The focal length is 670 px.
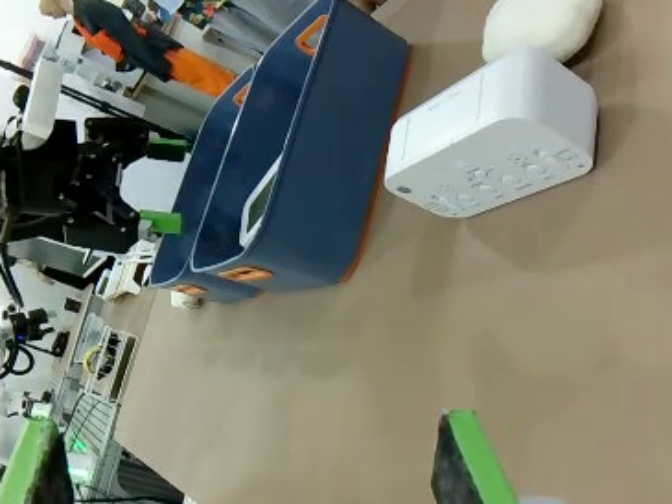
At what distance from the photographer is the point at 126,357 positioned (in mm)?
2024

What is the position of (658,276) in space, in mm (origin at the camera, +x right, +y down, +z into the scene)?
(155, 12, 295)

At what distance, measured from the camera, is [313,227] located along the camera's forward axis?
1.793ft

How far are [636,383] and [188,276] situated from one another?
53.3cm

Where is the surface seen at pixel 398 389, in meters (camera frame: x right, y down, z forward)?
(0.044, 0.095, 0.454)

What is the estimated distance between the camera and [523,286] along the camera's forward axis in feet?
1.25

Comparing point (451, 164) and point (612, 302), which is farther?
point (451, 164)

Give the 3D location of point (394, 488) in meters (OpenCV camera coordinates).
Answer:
(0.039, 0.153, 0.414)

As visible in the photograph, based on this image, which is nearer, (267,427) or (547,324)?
(547,324)

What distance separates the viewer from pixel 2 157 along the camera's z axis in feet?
1.72

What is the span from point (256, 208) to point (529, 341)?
384 millimetres

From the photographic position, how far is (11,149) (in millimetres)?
526

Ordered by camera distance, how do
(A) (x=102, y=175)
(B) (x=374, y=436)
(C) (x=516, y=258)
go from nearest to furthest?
(C) (x=516, y=258) → (B) (x=374, y=436) → (A) (x=102, y=175)

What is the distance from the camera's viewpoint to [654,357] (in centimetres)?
28.1

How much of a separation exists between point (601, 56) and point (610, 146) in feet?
0.23

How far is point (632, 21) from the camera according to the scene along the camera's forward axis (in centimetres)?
36.2

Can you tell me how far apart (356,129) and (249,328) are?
0.29 metres

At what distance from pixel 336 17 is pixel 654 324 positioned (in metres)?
0.40

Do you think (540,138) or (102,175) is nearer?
(540,138)

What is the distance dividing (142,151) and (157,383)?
1.722 feet

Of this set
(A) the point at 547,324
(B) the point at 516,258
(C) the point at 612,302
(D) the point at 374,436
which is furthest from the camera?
(D) the point at 374,436

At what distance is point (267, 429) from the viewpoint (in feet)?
2.01

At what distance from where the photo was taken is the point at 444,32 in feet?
1.89
